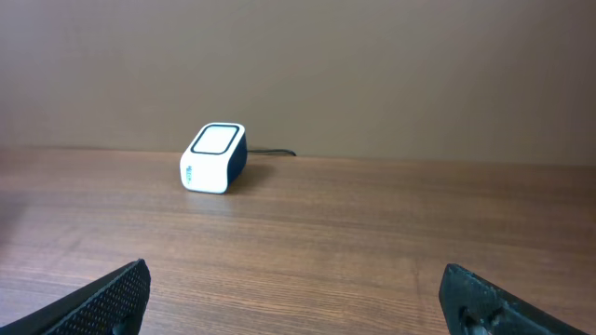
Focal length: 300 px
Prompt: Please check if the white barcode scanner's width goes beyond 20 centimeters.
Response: No.

